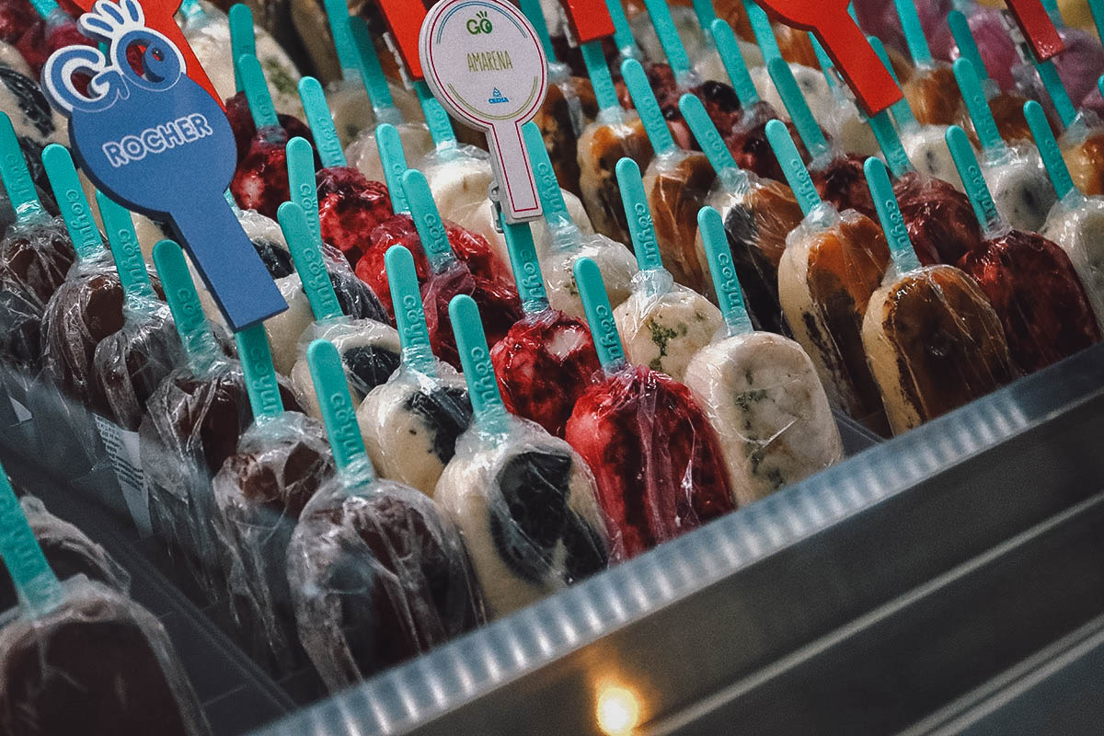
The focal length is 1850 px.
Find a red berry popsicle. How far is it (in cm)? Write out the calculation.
Pixel: (644, 442)
Opposite edges: (578, 260), (679, 534)
Size in pixels = √((679 − 578)² + (534 − 260)²) = 292 px
True size ≈ 10.5 cm
Distance = focal length × true size ÷ size in pixels = 1850 × 10.5 ÷ 292 = 66.5 cm
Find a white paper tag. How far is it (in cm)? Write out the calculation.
Pixel: (127, 470)
Opposite edges: (100, 416), (148, 535)
Size in pixels = √((148 − 100)² + (535 − 416)²) = 128 px
True size ≈ 4.7 cm
Distance = focal length × true size ÷ size in pixels = 1850 × 4.7 ÷ 128 = 67.9 cm
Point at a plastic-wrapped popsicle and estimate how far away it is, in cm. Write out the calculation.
Pixel: (373, 558)
Opposite edges: (324, 340), (393, 664)
Size in pixels = √((393 − 324)² + (664 − 340)²) = 331 px
True size ≈ 10.8 cm
Distance = focal length × true size ÷ size in pixels = 1850 × 10.8 ÷ 331 = 60.4 cm
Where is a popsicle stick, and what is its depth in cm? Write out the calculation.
Pixel: (339, 413)
Opposite edges: (316, 340), (360, 485)
Size in pixels = √((360 − 316)² + (485 − 340)²) = 152 px
True size ≈ 4.9 cm
Distance = focal length × true size ÷ size in pixels = 1850 × 4.9 ÷ 152 = 59.6 cm
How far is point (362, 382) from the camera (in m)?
0.69
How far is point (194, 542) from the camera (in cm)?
65.4
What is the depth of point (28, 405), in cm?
72.9
